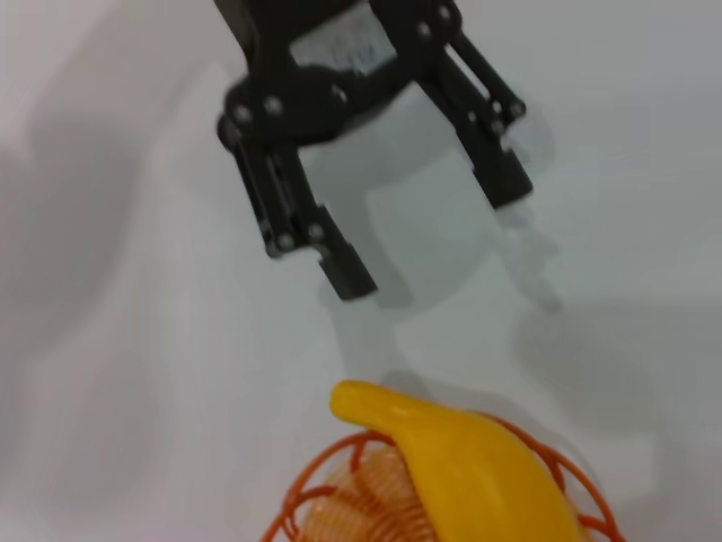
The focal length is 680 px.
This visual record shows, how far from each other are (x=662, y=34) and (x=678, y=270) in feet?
0.41

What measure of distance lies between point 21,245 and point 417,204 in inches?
7.00

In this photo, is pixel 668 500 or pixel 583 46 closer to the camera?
pixel 668 500

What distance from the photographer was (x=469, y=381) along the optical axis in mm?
273

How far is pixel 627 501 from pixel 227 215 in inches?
7.91

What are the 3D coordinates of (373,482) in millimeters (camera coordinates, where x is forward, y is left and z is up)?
(246, -2, -75)

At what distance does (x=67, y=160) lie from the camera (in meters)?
0.32

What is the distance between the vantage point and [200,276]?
29.8cm

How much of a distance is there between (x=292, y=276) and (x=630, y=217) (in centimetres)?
14.8

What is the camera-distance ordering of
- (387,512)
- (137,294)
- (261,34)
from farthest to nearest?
1. (137,294)
2. (387,512)
3. (261,34)

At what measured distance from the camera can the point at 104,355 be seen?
28.6cm

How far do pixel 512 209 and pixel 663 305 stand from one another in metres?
0.07

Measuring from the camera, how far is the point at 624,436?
0.859ft

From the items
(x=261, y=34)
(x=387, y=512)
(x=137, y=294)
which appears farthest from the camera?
(x=137, y=294)

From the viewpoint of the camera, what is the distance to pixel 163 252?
0.995 feet

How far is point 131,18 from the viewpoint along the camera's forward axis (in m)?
0.36

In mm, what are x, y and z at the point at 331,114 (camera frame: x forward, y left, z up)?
(187, 10, 43)

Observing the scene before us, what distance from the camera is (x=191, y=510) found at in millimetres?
260

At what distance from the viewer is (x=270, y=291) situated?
0.29 metres

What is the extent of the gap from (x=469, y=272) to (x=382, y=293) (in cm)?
3.8

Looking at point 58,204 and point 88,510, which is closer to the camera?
point 88,510

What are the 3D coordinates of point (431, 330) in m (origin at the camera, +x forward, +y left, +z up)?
(0.282, -0.026, -0.024)
